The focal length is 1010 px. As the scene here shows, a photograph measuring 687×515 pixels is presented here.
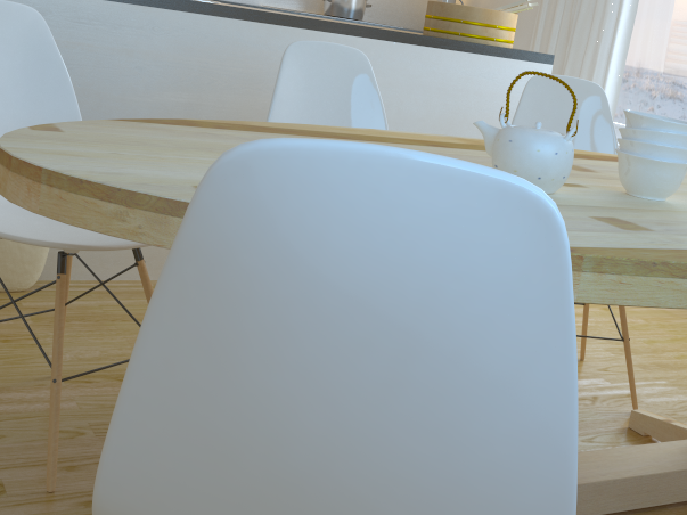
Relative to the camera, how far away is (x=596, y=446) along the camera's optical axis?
2.59 m

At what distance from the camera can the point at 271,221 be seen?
733mm

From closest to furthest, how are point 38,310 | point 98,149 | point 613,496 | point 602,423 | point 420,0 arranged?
point 98,149 < point 613,496 < point 602,423 < point 38,310 < point 420,0

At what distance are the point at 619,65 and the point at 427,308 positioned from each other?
15.1 feet

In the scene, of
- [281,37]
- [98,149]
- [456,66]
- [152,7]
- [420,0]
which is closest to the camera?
[98,149]

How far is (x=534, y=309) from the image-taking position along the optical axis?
76 cm

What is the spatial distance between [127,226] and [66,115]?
1.14m

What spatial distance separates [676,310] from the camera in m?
4.12

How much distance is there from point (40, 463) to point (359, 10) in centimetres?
426

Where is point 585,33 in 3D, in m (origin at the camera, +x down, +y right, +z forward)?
(-1.17, 1.27, 5.19)

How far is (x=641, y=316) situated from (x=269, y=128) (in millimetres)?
2311

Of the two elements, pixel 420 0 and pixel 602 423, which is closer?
pixel 602 423

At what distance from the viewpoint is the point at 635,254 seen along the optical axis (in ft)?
4.47

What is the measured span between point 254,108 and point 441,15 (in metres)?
0.96

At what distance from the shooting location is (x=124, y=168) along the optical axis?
1446 millimetres

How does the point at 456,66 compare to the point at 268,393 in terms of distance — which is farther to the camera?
the point at 456,66

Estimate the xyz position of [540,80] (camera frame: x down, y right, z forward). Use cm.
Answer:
(-55, 61, 309)

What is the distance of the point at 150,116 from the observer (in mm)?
3332

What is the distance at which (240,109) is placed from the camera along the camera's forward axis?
3.47 meters

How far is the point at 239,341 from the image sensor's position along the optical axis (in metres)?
0.78

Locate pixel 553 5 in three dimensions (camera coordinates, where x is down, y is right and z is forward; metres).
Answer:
(-1.40, 1.16, 5.48)

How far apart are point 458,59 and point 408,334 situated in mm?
3176

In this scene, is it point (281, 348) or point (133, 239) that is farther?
point (133, 239)
